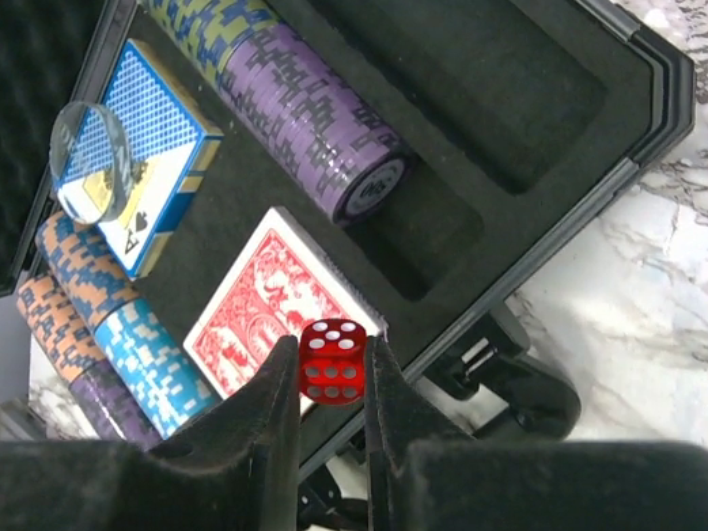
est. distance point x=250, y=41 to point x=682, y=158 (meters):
0.16
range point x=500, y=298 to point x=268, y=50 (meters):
0.12
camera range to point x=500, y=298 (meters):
0.17
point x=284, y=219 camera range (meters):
0.21
